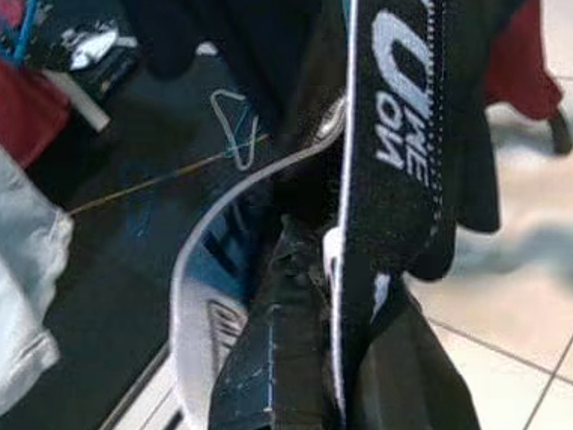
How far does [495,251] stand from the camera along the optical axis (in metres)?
0.919

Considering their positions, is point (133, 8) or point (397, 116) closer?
point (397, 116)

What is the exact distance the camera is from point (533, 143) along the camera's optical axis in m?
1.004

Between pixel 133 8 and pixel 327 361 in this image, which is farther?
pixel 133 8

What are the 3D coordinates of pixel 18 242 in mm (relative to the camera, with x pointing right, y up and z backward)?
(-253, -26, -565)

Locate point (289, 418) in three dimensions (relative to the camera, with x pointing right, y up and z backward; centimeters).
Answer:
(0.0, -2.1, -6.5)

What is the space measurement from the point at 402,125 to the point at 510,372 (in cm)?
81.8

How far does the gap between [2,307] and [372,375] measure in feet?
1.500

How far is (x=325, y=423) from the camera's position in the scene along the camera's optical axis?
2.61 inches

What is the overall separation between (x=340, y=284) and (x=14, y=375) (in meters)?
0.438

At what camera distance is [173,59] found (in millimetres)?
756

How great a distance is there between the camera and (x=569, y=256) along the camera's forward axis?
87.1 cm

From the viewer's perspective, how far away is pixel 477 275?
91.0cm

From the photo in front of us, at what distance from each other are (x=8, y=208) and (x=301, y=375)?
0.563m

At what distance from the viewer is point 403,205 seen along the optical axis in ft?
0.265

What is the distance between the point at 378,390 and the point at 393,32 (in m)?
0.052

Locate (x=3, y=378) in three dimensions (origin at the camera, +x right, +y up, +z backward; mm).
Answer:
(-205, -118, -439)

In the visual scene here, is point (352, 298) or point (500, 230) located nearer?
point (352, 298)

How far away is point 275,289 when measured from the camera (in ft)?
0.249

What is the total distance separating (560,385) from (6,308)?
663mm

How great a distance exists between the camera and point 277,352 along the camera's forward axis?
0.225 feet
